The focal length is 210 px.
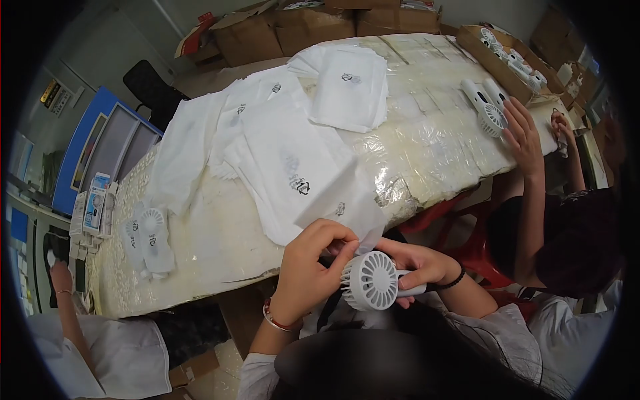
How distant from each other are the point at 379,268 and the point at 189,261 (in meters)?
0.326

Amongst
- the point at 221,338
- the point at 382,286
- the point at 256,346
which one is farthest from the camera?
the point at 221,338

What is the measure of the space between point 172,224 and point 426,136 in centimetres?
50.4

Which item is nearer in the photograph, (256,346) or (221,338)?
(256,346)

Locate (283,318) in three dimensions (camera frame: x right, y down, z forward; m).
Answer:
(-0.044, 0.133, 0.224)

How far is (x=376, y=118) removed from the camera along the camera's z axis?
11.63 inches

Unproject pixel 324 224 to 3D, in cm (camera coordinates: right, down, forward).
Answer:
(0.7, 1.7, 23.5)

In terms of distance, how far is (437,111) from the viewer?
0.289 metres

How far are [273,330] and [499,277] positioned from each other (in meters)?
0.754

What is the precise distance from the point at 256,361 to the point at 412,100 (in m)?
0.527

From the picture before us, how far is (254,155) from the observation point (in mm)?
317

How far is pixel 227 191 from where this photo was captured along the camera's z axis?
331mm

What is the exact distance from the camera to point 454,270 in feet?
0.797

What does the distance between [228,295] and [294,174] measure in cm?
59.2

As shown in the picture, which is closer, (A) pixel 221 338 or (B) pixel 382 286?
(B) pixel 382 286

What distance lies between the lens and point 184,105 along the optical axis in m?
0.352

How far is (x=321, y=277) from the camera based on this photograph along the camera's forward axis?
0.695ft

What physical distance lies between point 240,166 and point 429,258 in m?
0.322

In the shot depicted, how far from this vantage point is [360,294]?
178mm

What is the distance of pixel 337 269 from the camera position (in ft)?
0.706

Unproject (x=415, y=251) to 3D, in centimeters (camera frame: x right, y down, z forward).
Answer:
(12.3, 5.4, 23.9)

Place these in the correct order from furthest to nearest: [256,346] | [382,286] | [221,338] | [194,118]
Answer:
[221,338], [194,118], [256,346], [382,286]
